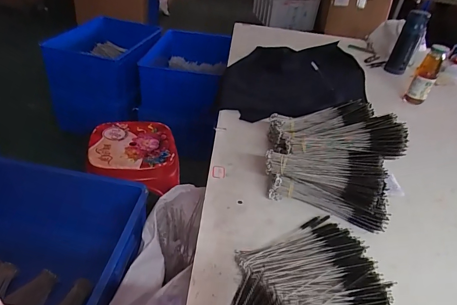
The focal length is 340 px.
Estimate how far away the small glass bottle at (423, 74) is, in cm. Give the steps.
Endpoints: (440, 45), (412, 104)
True size ≈ 18.8 cm
Size in pixels = √((440 − 412)² + (104 − 45)²) = 65 px
Depth = focal length × true size ÷ size in pixels = 340 × 18.8 ÷ 65 = 98.3 cm
